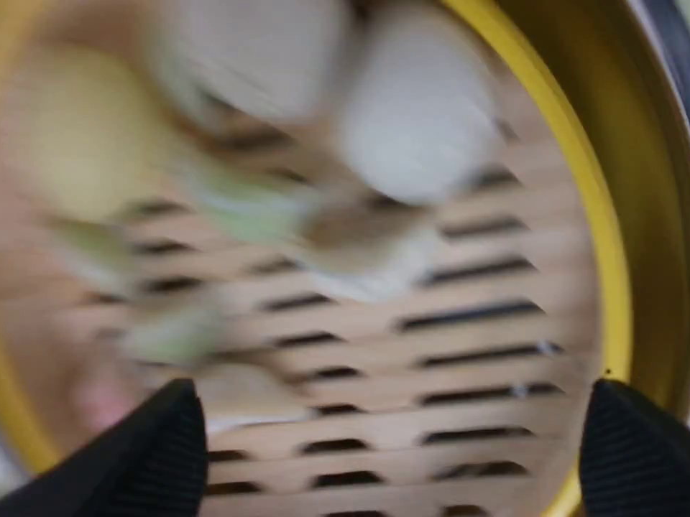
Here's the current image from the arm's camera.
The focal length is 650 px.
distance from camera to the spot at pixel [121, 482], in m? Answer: Approximately 0.086 metres.
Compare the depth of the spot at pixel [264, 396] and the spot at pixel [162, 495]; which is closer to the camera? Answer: The spot at pixel [162, 495].
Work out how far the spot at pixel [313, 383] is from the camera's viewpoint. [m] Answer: Approximately 0.254 metres.
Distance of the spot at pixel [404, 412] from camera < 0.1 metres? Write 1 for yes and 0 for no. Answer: 0
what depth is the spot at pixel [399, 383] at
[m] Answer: Approximately 0.244 metres.
